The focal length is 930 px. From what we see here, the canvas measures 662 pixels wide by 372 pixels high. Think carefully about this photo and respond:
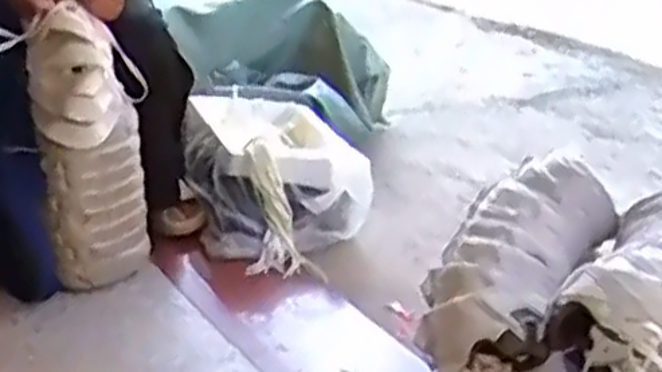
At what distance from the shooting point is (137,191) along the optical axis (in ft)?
5.059

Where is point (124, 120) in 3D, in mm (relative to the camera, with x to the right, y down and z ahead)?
(-326, -104, 1459)

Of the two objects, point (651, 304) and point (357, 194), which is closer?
point (651, 304)

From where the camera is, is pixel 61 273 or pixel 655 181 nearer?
pixel 61 273

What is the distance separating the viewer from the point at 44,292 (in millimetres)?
1497

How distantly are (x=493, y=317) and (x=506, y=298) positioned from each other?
0.241ft

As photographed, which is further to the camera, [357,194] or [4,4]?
[357,194]

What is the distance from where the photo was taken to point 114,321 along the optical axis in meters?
1.482

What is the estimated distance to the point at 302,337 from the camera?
1.440m

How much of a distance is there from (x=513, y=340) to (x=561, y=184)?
0.263 meters

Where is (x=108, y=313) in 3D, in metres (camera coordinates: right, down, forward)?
(-0.359, 0.205, 1.496)

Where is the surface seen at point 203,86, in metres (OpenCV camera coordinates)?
(-0.260, -0.203, 1.888)

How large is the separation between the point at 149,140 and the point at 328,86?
54.8 cm

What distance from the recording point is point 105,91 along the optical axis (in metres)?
1.408

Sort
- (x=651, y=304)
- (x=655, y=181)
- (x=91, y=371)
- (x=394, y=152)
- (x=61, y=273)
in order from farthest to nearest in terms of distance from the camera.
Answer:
(x=655, y=181), (x=394, y=152), (x=61, y=273), (x=91, y=371), (x=651, y=304)

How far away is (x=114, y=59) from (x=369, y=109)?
861 mm

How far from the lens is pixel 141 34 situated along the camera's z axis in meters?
1.509

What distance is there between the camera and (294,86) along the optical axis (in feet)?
6.759

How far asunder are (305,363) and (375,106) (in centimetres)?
93.9

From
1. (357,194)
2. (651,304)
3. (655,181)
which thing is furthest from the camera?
(655,181)

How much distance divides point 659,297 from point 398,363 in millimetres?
474

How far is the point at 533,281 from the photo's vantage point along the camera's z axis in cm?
110.5

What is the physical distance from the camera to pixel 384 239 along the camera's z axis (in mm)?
1769
